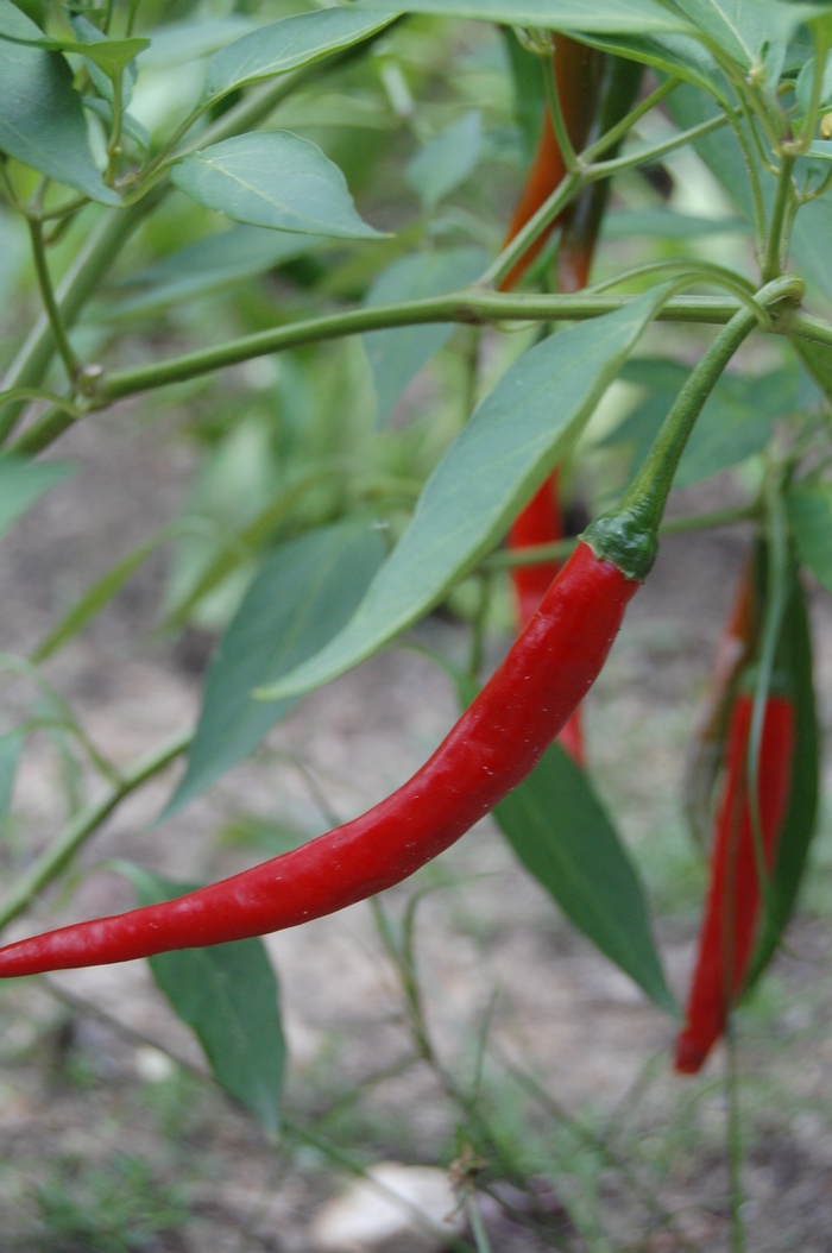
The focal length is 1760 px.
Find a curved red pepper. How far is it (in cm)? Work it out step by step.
Position in the image: (736, 874)
Opposite edges: (694, 1072), (773, 697)
Size in pixels = √((773 − 694)² + (1072 − 697)²) = 383 px
Real size ≈ 8.2 cm
Depth = focal length × real size ÷ size in pixels = 1760 × 8.2 ÷ 383 = 37.7 cm
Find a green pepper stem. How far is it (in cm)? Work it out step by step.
Position in the image: (668, 447)
Opposite edges: (610, 560), (786, 275)
Size in pixels = √((786 − 610)² + (560 − 275)²) = 335 px
Real size ≈ 4.5 cm
Depth = focal length × real size ÷ size in pixels = 1760 × 4.5 ÷ 335 = 23.6 cm
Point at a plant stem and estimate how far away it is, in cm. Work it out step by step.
Position in the image: (394, 318)
Opposite edges: (98, 388), (830, 327)
Size in pixels = √((830 − 98)² + (388 − 327)²) = 735 px
Real size ≈ 11.4 cm
Depth = focal length × real size ÷ size in pixels = 1760 × 11.4 ÷ 735 = 27.3 cm
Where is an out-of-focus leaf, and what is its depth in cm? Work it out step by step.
Position in the image: (484, 484)
Opposite edges: (281, 698), (665, 288)
Size in pixels = √((665 − 281)² + (698 − 288)²) = 562 px
Real size ≈ 6.5 cm
Depth = focal length × real size ÷ size in pixels = 1760 × 6.5 ÷ 562 = 20.4 cm
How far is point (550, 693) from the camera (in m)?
0.243
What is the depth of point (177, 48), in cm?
31.7
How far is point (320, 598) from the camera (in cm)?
34.8
